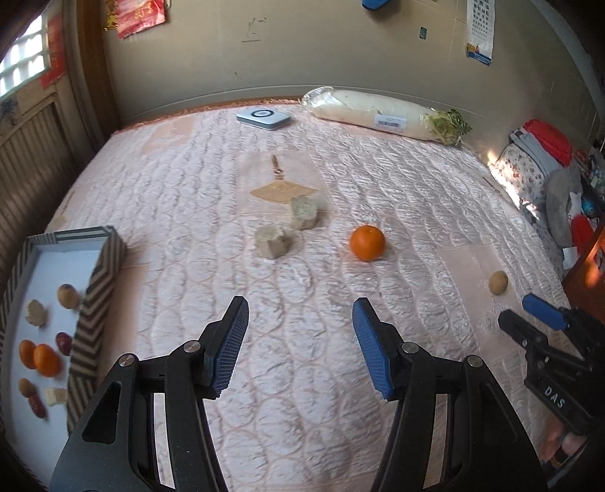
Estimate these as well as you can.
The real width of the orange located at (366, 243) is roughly 3.1cm.
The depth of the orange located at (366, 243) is 19.3cm.
